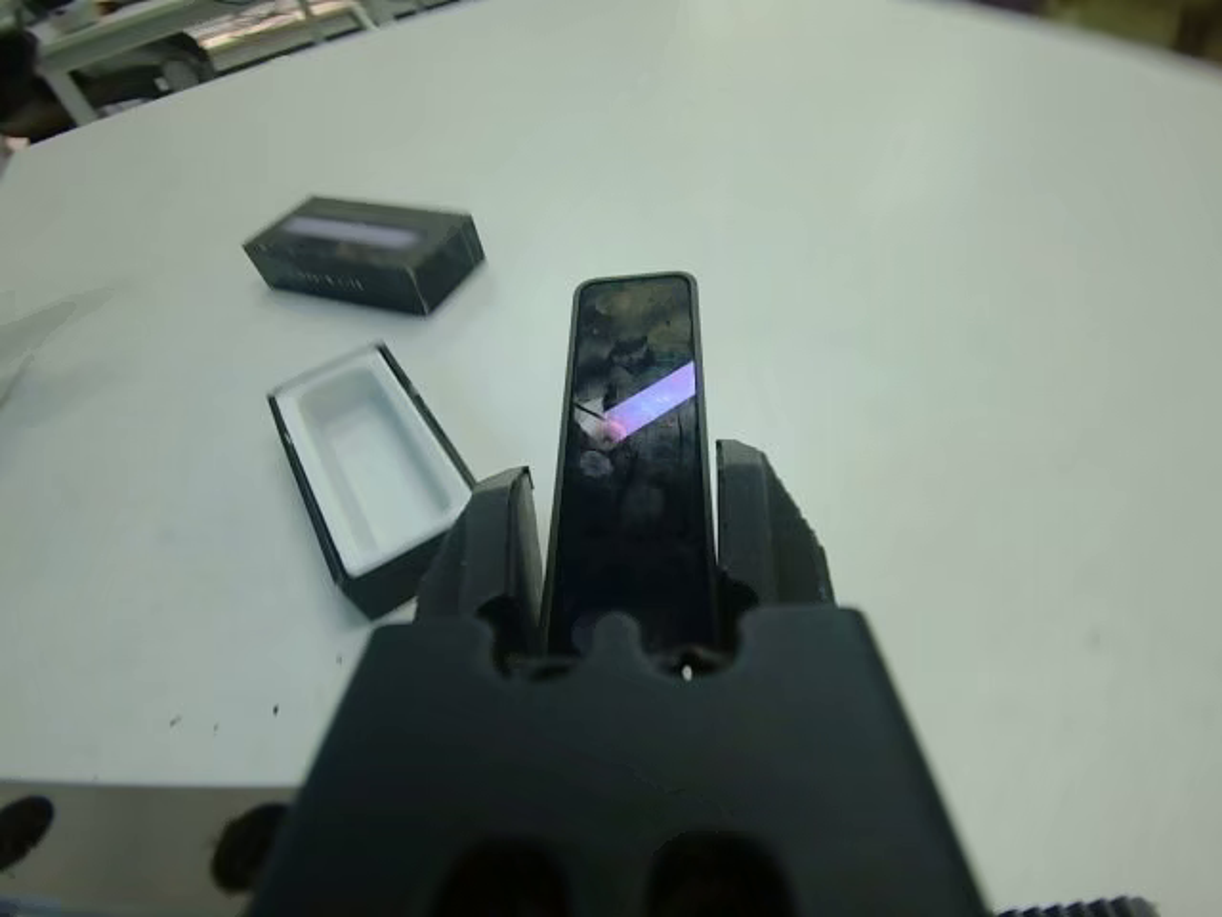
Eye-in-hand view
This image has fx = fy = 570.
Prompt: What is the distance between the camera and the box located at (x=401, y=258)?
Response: Around 26.3 centimetres

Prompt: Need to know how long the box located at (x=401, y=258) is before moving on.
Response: Around 12.0 centimetres

